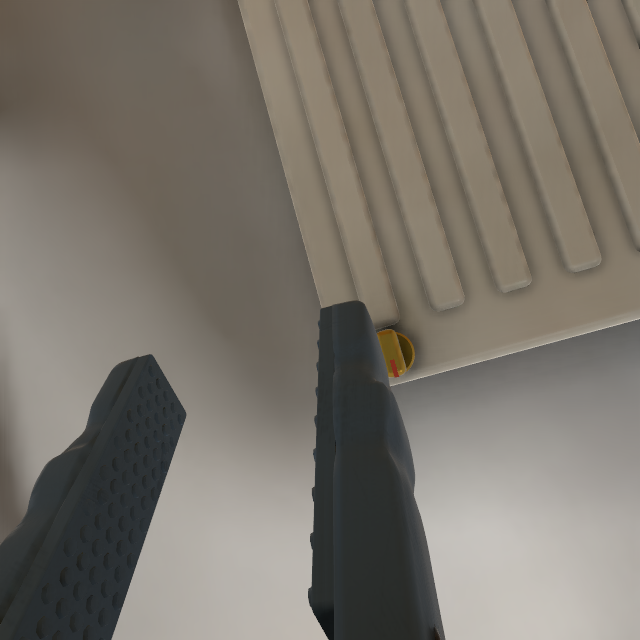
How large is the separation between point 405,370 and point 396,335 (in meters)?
0.016

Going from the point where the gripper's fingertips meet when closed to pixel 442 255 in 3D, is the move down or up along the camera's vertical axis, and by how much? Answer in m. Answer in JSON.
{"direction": "up", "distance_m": 0.039}

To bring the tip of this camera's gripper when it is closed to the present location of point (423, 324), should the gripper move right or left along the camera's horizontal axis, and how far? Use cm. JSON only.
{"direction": "right", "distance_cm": 5.0}

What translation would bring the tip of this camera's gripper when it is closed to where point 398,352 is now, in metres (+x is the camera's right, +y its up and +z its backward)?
(0.033, -0.009, -0.108)

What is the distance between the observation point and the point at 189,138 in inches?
16.01

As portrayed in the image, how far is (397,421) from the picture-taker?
0.313 feet

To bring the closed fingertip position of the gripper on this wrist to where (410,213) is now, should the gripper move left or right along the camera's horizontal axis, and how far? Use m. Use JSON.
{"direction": "right", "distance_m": 0.044}

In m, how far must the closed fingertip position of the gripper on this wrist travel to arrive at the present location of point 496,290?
0.160

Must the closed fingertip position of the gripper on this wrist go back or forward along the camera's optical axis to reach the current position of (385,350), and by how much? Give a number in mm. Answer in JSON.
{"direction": "forward", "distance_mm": 108}

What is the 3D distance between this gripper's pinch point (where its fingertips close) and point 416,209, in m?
0.160

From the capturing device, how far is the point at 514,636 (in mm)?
336

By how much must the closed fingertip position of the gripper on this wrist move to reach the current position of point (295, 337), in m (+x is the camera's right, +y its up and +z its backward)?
(-0.020, -0.006, -0.241)

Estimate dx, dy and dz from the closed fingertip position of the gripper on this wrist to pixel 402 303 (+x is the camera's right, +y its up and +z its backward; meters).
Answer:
(0.040, 0.014, -0.141)

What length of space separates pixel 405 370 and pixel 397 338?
15 mm

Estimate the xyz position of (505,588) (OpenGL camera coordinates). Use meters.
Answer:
(0.117, -0.169, -0.339)

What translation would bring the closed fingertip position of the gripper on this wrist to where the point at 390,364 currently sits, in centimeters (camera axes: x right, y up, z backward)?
(2.9, -1.4, -10.7)

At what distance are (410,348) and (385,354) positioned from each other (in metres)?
0.020

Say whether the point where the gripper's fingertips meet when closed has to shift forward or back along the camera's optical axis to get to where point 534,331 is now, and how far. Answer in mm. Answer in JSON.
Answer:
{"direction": "forward", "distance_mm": 128}

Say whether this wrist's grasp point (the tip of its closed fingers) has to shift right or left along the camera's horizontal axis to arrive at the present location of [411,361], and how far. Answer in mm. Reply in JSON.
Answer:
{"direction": "right", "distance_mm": 41}

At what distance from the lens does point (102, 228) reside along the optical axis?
1.354 ft
